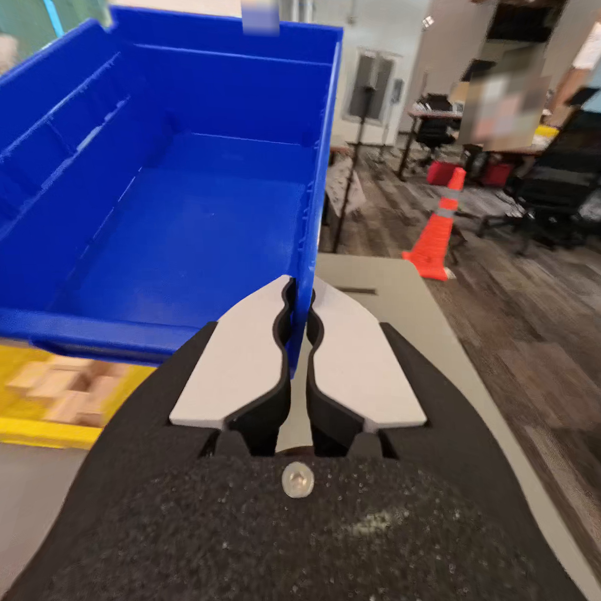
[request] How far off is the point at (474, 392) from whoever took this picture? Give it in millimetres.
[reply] 424 millimetres from the camera.
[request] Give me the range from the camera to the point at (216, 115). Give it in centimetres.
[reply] I'd estimate 29.3 centimetres.
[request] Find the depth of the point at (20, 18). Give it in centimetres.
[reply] Looks like 411.2 centimetres.
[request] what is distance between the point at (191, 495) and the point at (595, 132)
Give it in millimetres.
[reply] My estimate is 2882 millimetres.
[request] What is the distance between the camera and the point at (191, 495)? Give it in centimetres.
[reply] Maybe 4.7 centimetres.
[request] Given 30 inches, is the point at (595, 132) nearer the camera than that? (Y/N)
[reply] N
